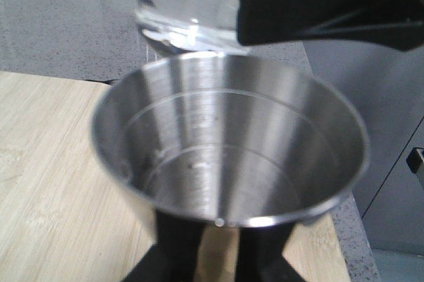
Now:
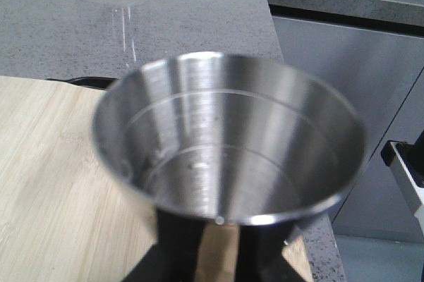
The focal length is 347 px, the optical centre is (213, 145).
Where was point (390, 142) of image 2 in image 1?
[416, 149]
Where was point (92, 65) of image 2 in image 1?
[126, 69]
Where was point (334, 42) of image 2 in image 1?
[356, 51]
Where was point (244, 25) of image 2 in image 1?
hidden
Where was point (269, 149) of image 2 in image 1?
moved
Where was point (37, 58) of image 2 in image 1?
[74, 61]
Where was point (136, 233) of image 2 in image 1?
hidden
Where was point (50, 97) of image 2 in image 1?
[90, 97]
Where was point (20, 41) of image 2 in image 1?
[58, 45]
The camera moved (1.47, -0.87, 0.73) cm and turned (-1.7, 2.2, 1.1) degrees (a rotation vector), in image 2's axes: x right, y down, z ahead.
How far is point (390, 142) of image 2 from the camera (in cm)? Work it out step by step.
Match in image 1: (416, 149)
Lens distortion: small
With the camera's turn undone = (416, 149) rotated by (1.7, -2.2, -1.1) degrees = (398, 135)
Parallax in x = 398 - 390 = 8 px, too small to triangulate
Estimated depth ~ 49.3 cm
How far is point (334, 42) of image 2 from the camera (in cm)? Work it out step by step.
Match in image 1: (356, 51)
Lens distortion: small
With the camera's turn undone = (356, 51) rotated by (1.7, -2.2, -1.1) degrees = (340, 39)
Parallax in x = 340 - 334 = 6 px, too small to triangulate
Estimated depth ~ 74.9 cm
